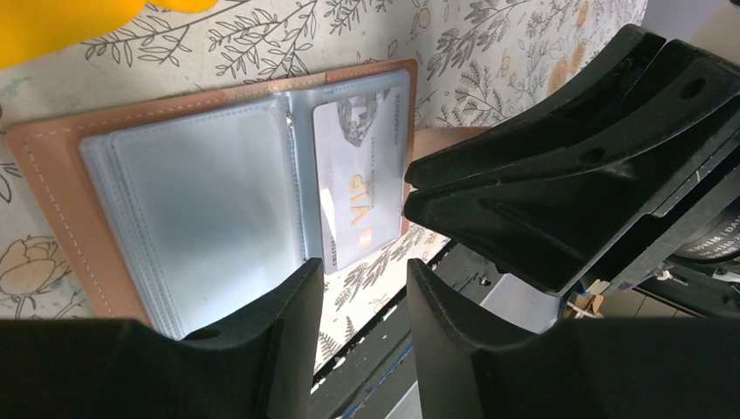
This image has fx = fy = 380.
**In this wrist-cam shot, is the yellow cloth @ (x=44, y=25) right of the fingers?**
No.

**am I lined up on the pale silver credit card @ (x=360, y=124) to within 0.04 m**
Yes.

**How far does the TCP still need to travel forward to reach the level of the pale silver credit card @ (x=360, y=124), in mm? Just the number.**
61

